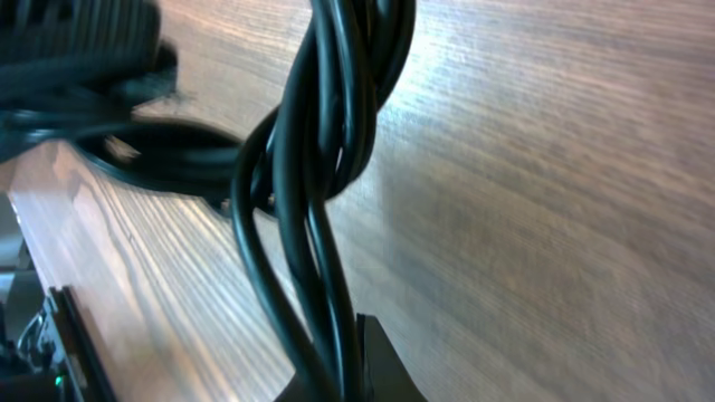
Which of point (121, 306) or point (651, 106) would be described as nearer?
point (651, 106)

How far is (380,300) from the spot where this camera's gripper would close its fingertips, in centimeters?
10.0

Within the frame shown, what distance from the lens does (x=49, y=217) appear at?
0.527 metres

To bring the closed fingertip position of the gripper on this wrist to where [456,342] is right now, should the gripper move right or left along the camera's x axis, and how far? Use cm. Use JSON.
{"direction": "right", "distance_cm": 4.7}

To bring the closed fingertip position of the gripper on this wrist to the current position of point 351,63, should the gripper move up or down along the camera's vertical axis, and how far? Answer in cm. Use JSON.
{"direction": "up", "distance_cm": 6.0}

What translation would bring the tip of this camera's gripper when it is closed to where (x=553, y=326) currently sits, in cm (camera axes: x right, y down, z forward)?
(8.1, 1.6, 5.0)

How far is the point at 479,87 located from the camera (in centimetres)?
17.4

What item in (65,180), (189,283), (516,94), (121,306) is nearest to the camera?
(516,94)

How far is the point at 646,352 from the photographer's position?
5.03 inches

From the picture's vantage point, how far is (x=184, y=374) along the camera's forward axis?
286 millimetres

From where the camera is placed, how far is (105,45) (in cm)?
7.9

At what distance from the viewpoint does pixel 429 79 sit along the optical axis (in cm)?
19.1

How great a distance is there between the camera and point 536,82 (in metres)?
0.159

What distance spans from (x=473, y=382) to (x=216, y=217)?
215mm

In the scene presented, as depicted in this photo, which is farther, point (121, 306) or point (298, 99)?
point (121, 306)

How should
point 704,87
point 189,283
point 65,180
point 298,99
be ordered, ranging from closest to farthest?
1. point 298,99
2. point 704,87
3. point 189,283
4. point 65,180

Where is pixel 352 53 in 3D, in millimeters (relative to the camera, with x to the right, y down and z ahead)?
(0, -27, 66)

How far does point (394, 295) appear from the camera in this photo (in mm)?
187

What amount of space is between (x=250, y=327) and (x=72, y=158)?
1.417 feet

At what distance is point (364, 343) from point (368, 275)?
0.122m

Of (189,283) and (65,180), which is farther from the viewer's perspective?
(65,180)

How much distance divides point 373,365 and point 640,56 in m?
0.156

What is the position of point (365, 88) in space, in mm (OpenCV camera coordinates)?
(2, -21, 68)

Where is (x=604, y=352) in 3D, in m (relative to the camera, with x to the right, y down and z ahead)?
(0.094, 0.057, 0.134)

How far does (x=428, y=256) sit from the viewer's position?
17.9cm

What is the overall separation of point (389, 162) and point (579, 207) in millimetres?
92

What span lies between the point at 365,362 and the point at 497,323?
109mm
